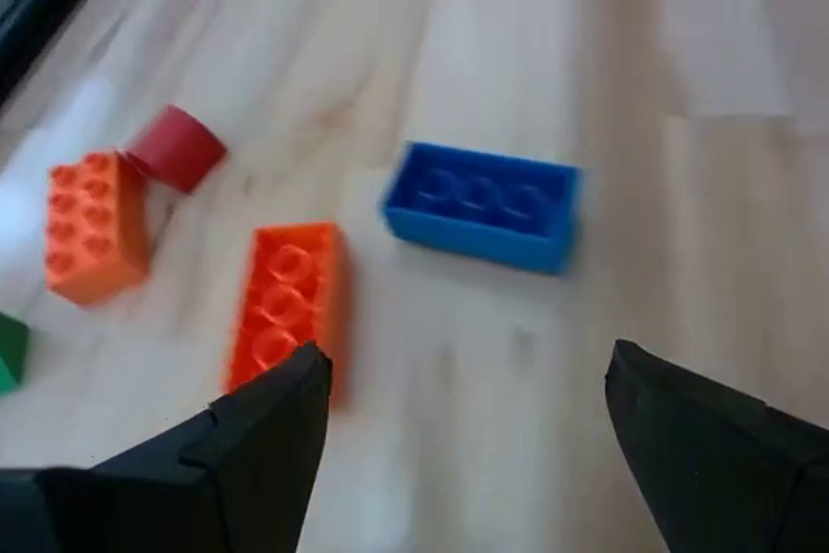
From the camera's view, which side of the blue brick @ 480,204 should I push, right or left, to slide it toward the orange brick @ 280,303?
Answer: right
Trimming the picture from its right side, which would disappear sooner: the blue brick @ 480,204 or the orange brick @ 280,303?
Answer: the blue brick
